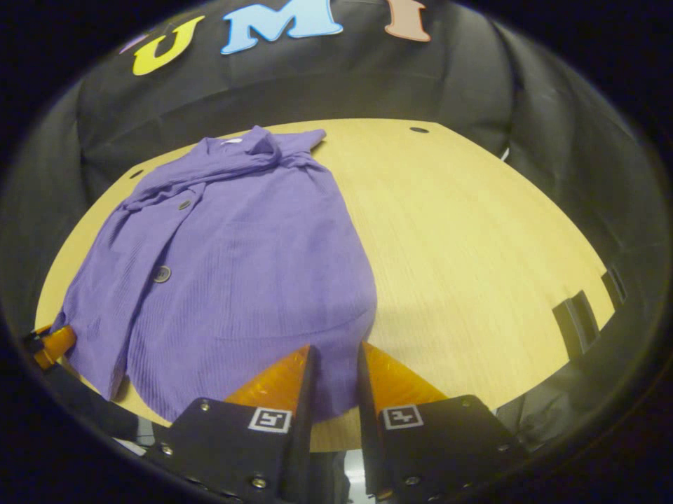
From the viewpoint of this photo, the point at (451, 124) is 569 mm away.
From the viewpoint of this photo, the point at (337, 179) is 298 mm away.
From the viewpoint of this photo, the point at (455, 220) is 233 mm away.
